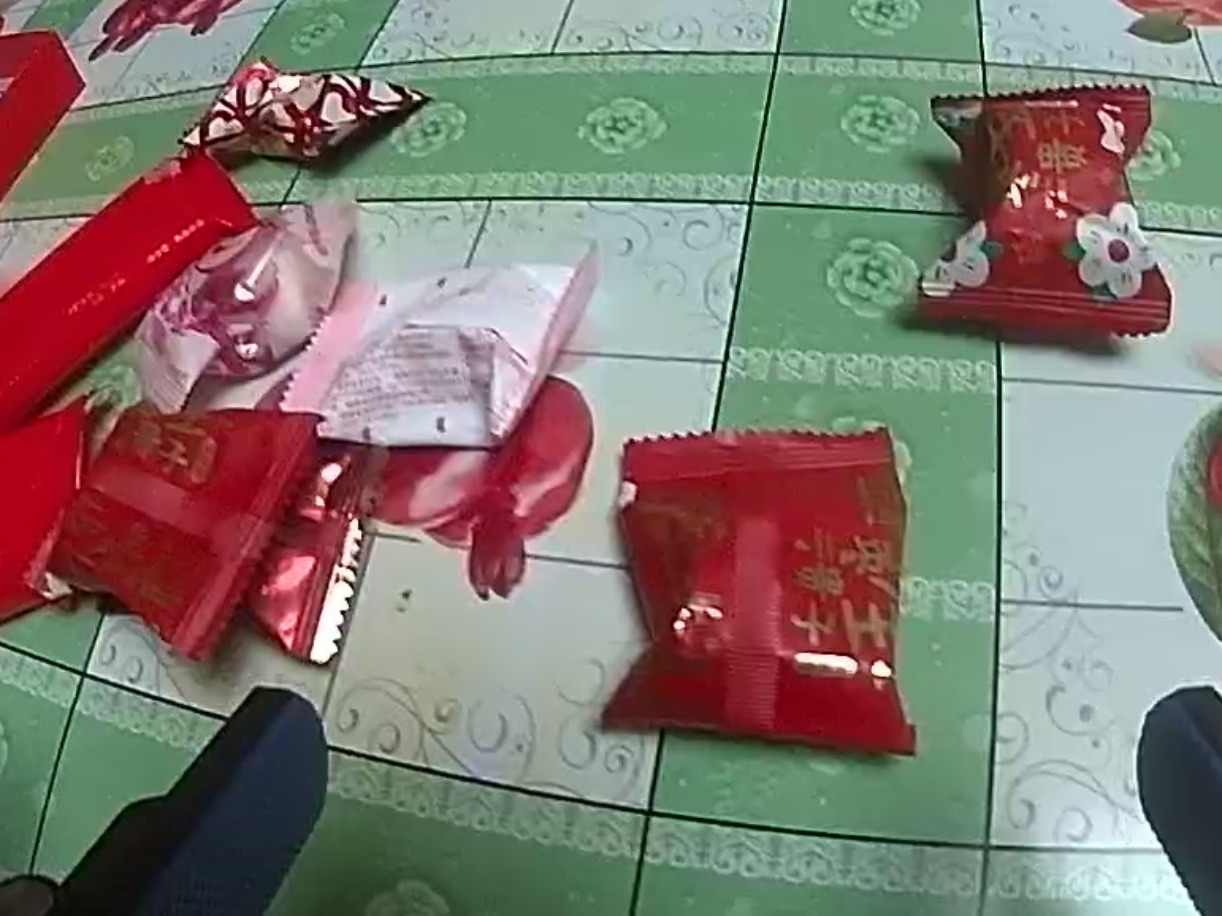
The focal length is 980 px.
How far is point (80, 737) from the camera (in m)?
0.173
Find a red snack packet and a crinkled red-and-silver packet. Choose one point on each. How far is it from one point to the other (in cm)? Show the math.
Red snack packet: pixel (766, 541), depth ≈ 16.4 cm
Crinkled red-and-silver packet: pixel (273, 111), depth ≈ 24.7 cm
Gap in the image plane ≈ 17.3 cm
Depth gap = 24.7 - 16.4 = 8.3 cm
Total distance = sqrt(gap in the image plane^2 + depth gap^2) = sqrt(17.3^2 + 8.3^2) = 19.2 cm
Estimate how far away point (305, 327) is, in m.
0.214
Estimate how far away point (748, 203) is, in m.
0.232
